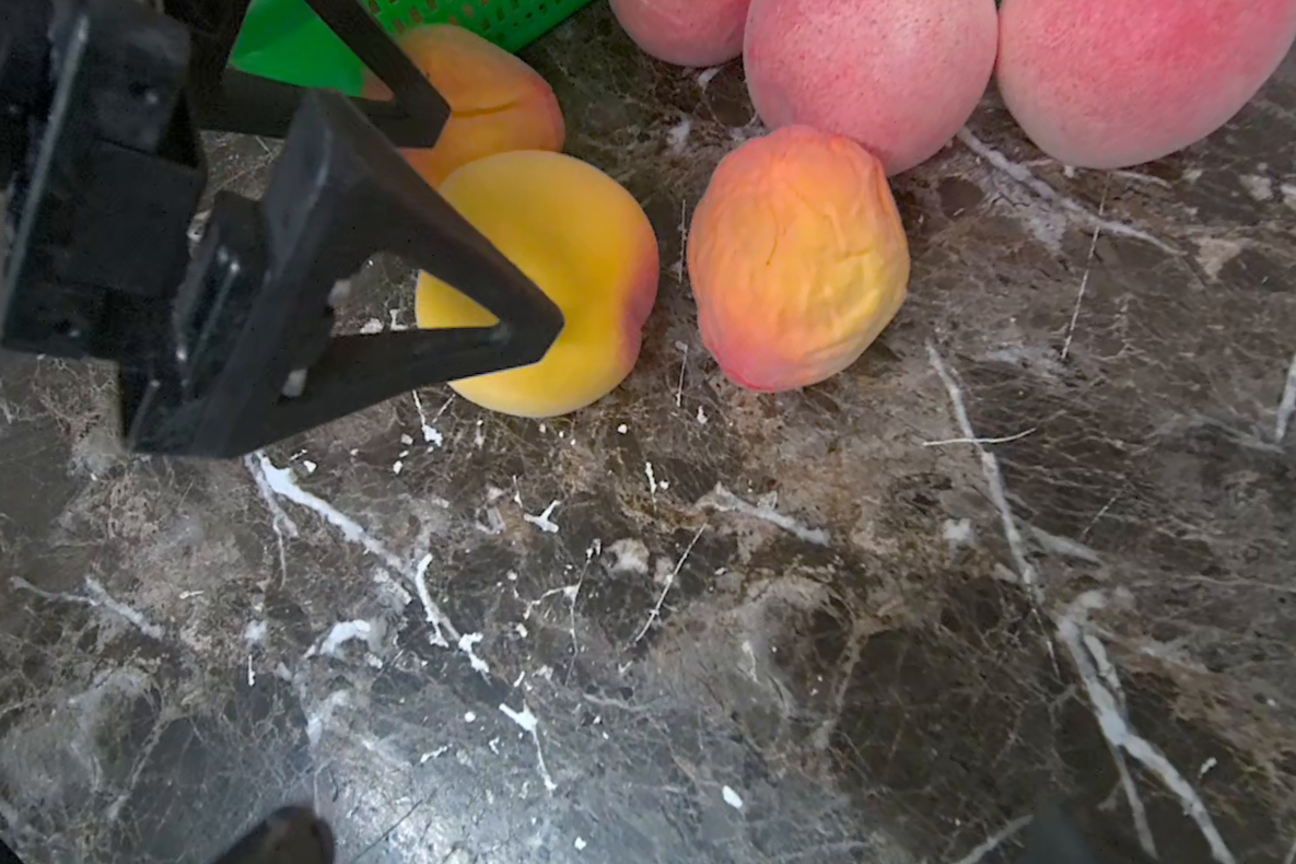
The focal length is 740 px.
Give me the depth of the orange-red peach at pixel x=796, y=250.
20.7cm or so.

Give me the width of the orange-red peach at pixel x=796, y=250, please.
6.3cm, roughly.

